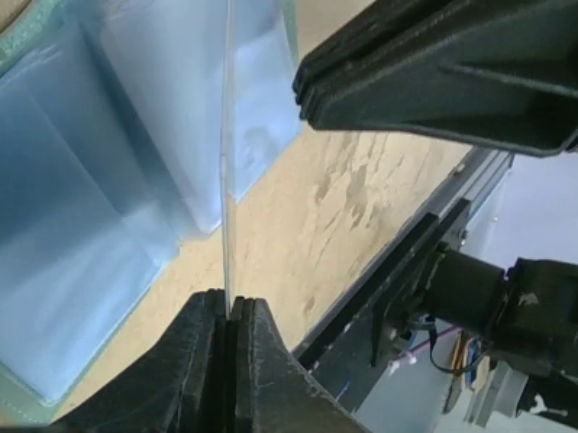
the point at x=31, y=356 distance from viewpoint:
17 cm
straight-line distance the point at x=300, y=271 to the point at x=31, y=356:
19 cm
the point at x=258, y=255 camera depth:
29 cm
